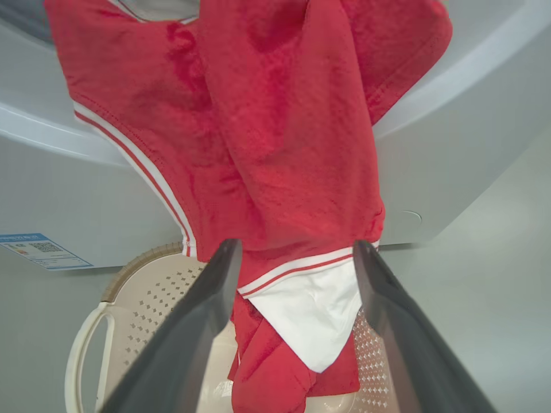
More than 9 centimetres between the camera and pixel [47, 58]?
Yes
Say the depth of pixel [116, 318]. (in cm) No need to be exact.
28 centimetres
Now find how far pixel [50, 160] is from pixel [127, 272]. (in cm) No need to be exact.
12 centimetres
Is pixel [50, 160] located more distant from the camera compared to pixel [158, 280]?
No
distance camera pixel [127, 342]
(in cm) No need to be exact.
29 centimetres
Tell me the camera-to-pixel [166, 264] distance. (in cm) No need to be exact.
31 centimetres
